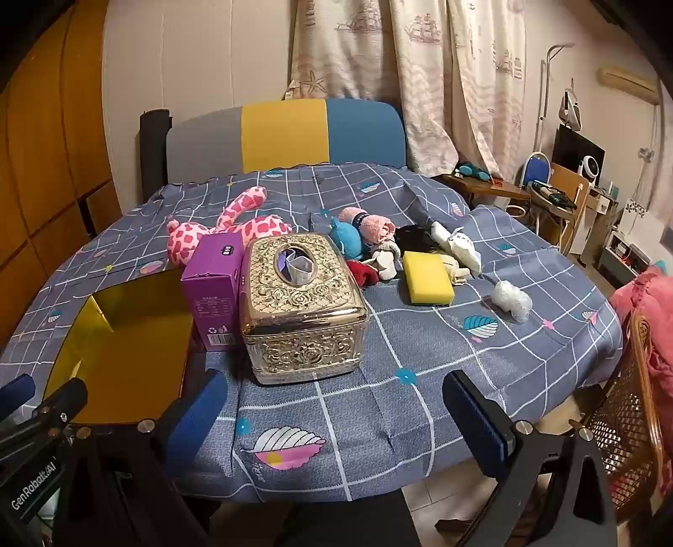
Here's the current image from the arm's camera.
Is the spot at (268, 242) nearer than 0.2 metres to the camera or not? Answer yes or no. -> no
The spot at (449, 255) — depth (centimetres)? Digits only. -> 47.0
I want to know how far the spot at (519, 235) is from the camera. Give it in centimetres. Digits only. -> 63.8
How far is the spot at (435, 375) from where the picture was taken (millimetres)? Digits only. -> 281
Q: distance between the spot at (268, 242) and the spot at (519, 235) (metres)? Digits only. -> 0.743
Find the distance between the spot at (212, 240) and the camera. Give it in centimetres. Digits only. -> 29.7
